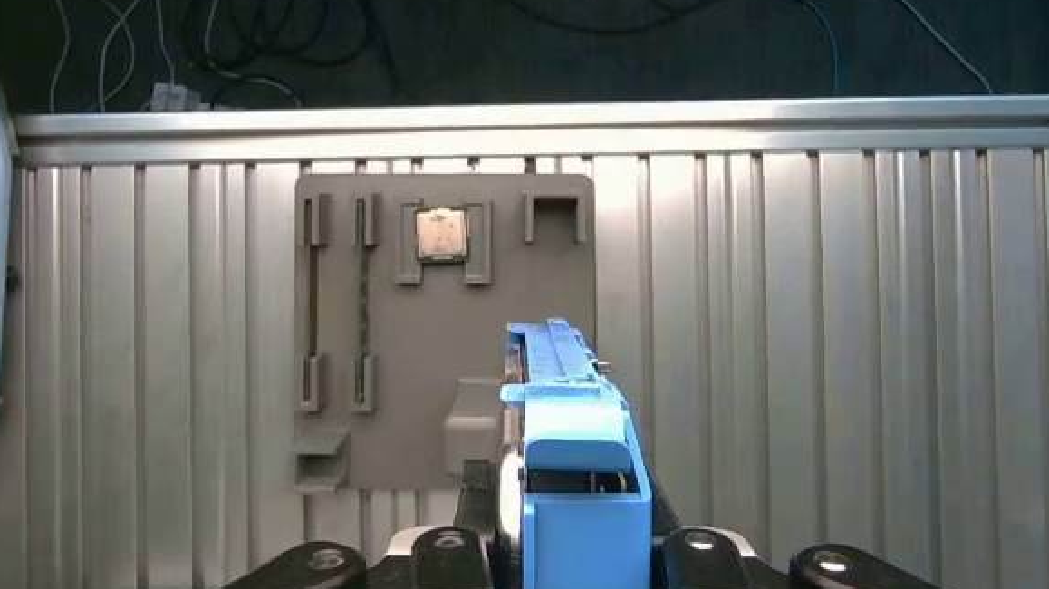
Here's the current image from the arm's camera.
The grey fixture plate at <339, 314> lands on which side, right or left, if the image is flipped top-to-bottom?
left
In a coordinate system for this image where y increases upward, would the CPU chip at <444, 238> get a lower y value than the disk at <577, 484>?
no
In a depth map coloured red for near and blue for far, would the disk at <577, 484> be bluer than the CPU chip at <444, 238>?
no
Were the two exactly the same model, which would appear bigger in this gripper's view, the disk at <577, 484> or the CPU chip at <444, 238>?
the disk
